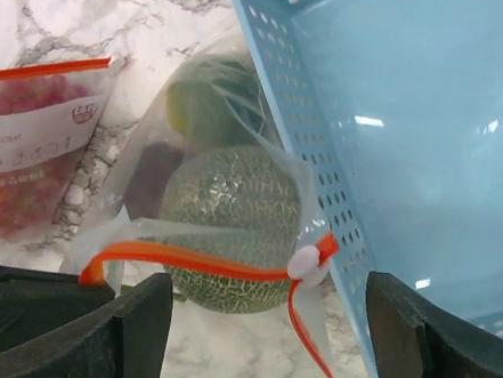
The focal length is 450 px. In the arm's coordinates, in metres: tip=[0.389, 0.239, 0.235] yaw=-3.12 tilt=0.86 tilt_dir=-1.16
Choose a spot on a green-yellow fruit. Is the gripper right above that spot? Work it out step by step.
Green-yellow fruit: at (209, 104)
Spot straight below the gripper: (389, 222)
Error right in the image ≈ -0.091 m
Error up in the image ≈ 0.079 m
Image right, in the arm's axes = (cos(yaw), sin(yaw)) = (cos(-3.12), sin(-3.12)) = (-1.000, -0.022)
Image up, in the arm's axes = (-sin(yaw), cos(yaw)) = (0.022, -1.000)
Move = error right × image right + error up × image up = -0.091 × (-1.000, -0.022) + 0.079 × (0.022, -1.000) = (0.093, -0.077) m
Target = tip + move = (0.389, 0.239) + (0.093, -0.077) = (0.482, 0.162) m
Length of the move = √(0.093² + (-0.077)²) = 0.121 m
Lined up (within 0.02 m)? 0.121 ≥ 0.02, so no
